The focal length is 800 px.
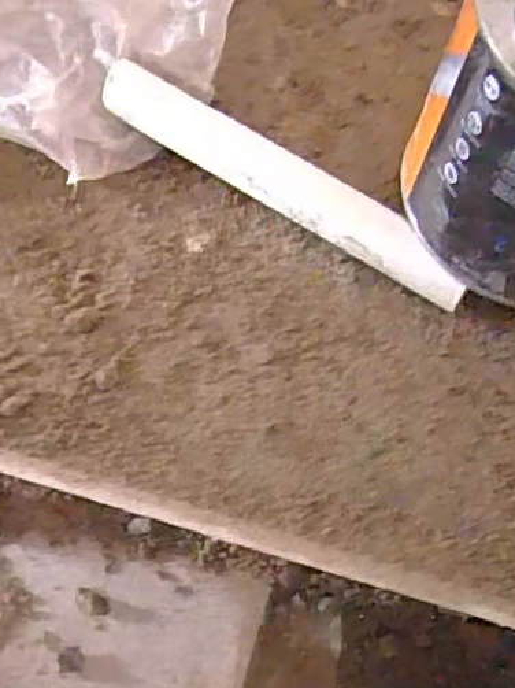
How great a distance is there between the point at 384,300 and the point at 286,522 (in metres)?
0.093

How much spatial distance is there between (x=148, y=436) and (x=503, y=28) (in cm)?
18.8

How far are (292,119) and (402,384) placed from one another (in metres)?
0.120

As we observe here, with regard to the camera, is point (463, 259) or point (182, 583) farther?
point (182, 583)

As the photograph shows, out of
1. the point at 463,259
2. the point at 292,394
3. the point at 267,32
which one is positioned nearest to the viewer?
the point at 463,259

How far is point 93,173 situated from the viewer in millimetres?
337

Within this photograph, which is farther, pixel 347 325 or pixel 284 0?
pixel 284 0

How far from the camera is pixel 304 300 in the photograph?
31.7 centimetres

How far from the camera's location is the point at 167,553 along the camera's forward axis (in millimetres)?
394

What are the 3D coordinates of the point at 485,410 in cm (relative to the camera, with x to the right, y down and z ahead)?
(8.7, 2.5, 29.9)

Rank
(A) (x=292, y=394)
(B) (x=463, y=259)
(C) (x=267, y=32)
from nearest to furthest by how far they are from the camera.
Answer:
(B) (x=463, y=259)
(A) (x=292, y=394)
(C) (x=267, y=32)

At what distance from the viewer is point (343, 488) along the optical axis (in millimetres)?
300

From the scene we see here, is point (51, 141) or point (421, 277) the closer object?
point (421, 277)

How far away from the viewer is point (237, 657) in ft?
1.246

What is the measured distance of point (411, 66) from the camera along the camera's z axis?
0.334m

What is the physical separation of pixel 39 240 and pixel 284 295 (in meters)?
0.103

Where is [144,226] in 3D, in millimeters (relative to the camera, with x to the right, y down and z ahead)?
(-45, -47, 334)

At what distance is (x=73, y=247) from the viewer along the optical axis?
335mm

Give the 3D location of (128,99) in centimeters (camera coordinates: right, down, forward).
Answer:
(-4.9, -9.4, 31.9)

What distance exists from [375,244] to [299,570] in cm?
17.3

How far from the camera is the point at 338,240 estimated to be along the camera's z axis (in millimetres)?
307

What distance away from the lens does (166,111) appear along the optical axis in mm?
318

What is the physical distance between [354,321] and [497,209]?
0.268ft
